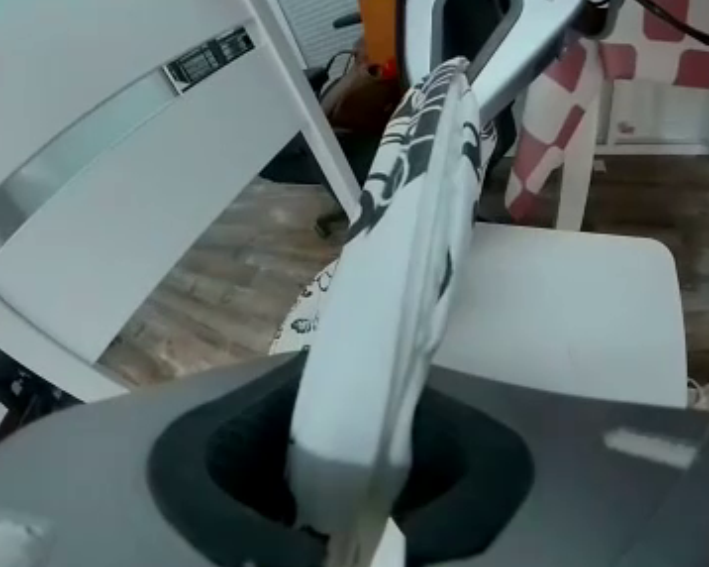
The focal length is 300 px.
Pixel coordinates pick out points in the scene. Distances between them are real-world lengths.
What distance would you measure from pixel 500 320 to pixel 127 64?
399 mm

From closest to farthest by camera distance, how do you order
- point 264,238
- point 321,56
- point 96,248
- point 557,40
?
point 557,40, point 96,248, point 321,56, point 264,238

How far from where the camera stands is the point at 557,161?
0.36m

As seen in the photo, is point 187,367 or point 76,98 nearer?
point 76,98

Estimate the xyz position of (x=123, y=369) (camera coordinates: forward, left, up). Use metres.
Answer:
(1.020, 0.901, -0.394)

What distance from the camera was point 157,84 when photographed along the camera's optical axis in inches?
6.36

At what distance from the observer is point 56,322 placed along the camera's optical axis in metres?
0.15

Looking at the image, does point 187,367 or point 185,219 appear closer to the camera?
point 185,219

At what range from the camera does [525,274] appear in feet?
1.04

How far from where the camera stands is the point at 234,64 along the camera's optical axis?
0.21 metres

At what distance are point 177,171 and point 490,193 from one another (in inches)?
39.71

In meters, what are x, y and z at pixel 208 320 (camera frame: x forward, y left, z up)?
(1.057, 0.536, -0.154)

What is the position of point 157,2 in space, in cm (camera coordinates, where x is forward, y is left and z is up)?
(13.3, 15.1, 20.7)

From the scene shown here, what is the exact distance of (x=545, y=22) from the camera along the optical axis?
0.10m

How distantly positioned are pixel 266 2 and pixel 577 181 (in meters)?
0.55

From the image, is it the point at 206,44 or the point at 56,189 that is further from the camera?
the point at 206,44

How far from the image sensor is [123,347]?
1091mm

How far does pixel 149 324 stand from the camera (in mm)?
1132

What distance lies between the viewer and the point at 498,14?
0.12 meters

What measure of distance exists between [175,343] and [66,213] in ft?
3.45

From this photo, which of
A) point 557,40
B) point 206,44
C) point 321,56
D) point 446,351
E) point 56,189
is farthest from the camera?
point 321,56

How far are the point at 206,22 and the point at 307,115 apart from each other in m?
0.15

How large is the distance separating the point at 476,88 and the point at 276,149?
0.21m
